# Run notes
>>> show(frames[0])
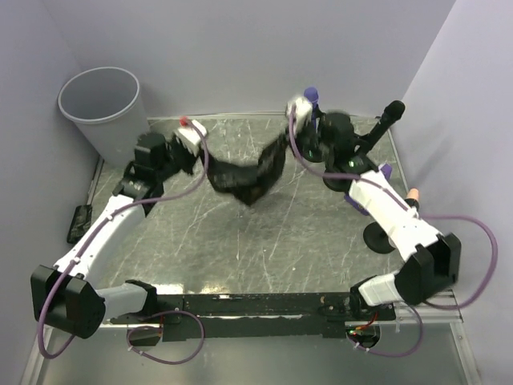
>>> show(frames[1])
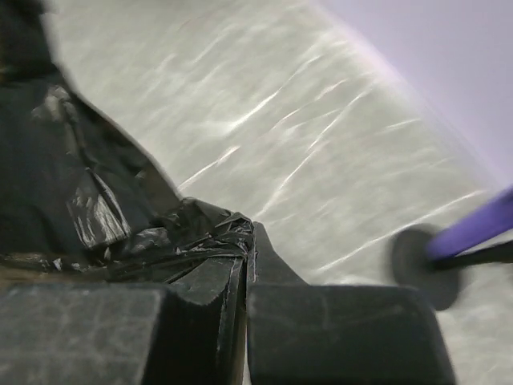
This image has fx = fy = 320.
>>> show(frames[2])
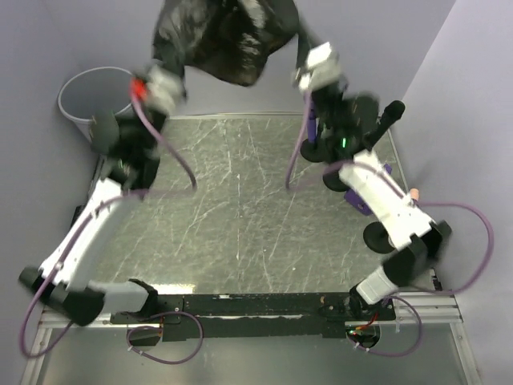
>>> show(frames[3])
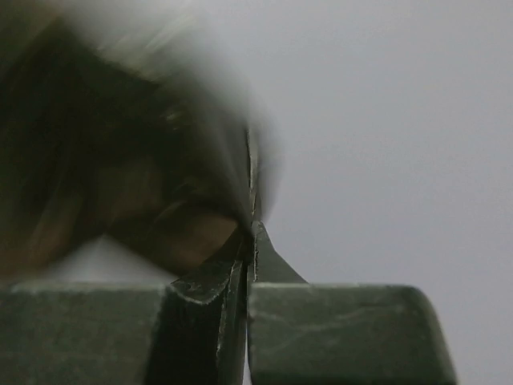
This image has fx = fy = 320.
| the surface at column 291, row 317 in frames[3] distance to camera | 1.2in |
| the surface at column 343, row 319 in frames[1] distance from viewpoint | 1.2in |
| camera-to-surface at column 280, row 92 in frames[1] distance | 19.1in |
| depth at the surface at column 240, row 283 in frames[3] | 3.3in |
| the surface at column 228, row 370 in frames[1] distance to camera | 2.8in |
